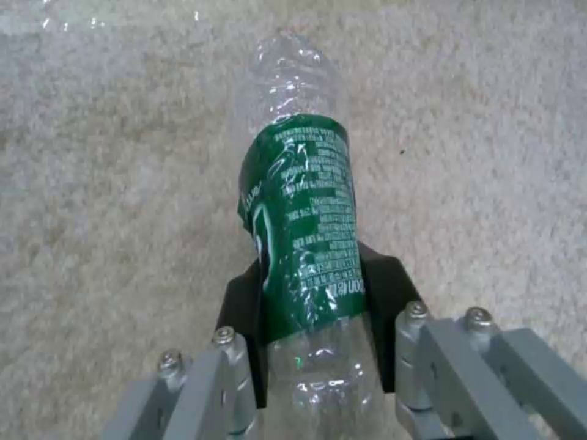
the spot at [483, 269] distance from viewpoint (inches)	6
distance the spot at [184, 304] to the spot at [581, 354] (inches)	7
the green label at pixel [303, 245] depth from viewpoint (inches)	4
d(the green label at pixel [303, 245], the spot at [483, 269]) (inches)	4
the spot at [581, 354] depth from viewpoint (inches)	6
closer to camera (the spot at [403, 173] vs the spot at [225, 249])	spot at [225, 249]
